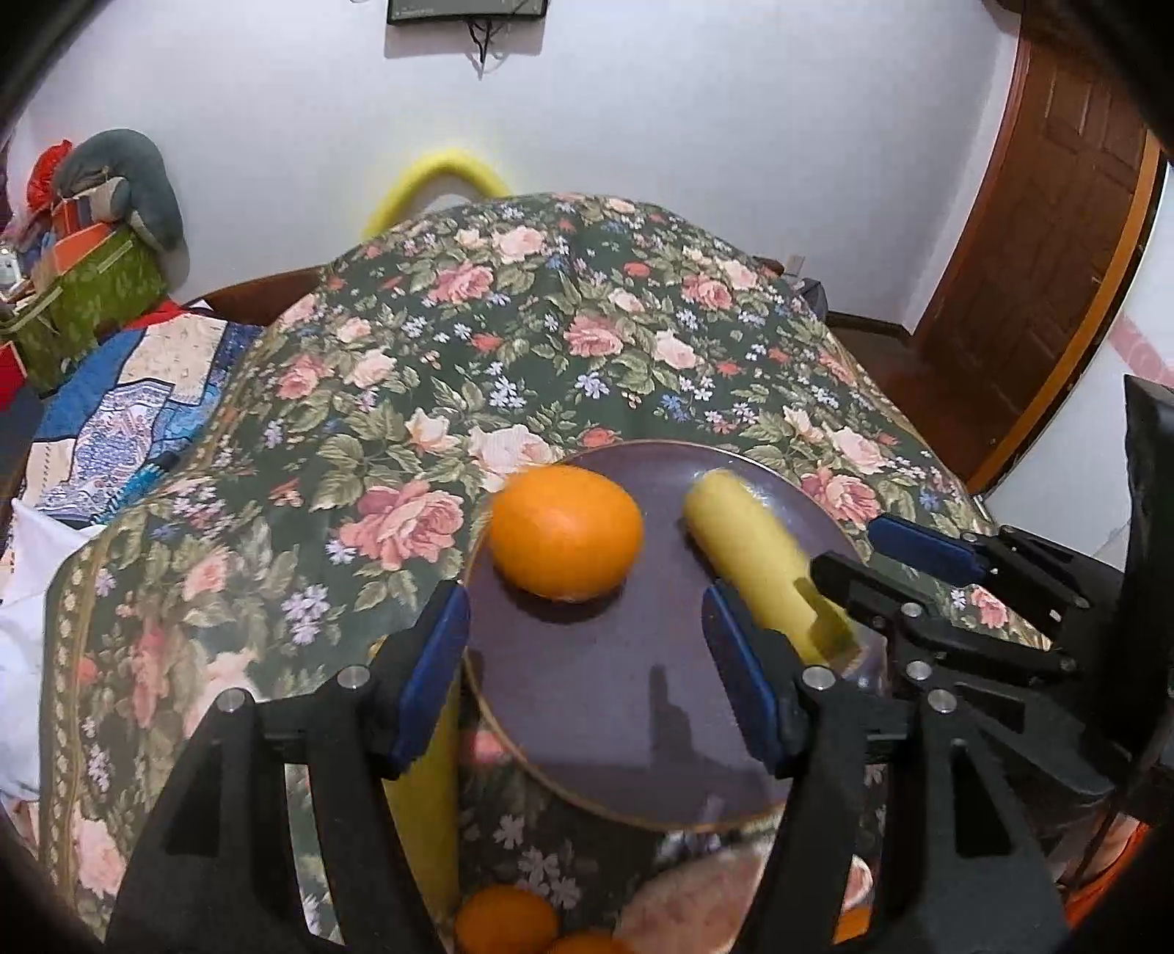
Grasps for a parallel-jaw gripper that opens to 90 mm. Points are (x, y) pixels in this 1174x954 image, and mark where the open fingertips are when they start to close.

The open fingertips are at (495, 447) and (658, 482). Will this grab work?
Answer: No

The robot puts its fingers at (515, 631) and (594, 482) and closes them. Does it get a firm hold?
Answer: Yes

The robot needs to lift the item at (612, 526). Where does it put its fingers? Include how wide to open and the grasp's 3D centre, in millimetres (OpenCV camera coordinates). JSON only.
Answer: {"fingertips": [[464, 531], [652, 570]], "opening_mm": 83, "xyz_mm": [-13, 33, 189]}

